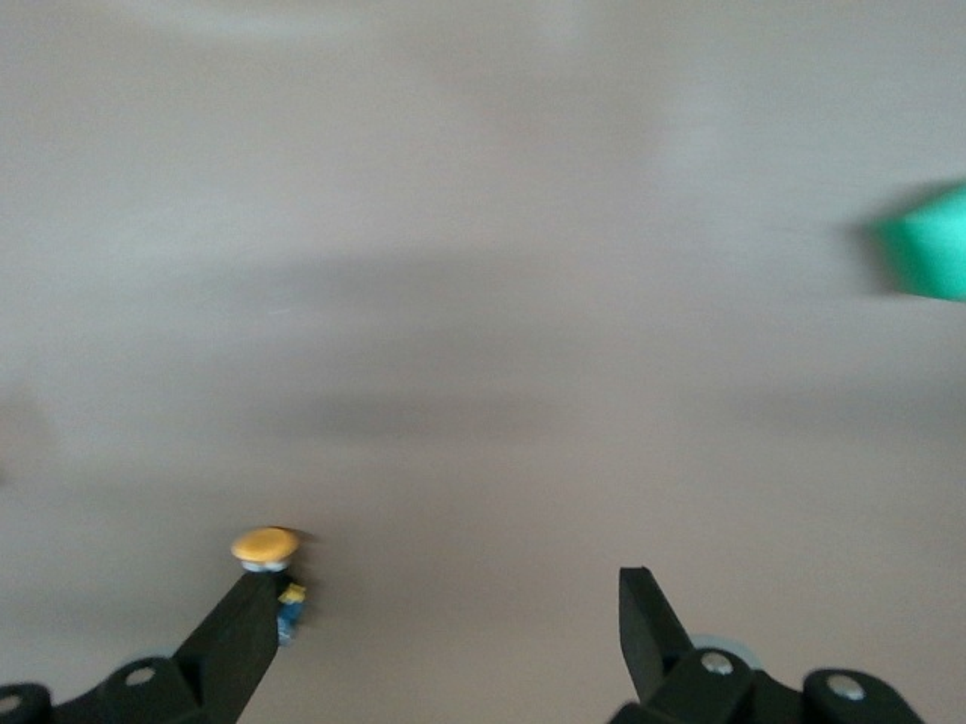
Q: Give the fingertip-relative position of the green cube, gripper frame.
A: 23.2 centimetres right; 10.6 centimetres up; 13.7 centimetres forward
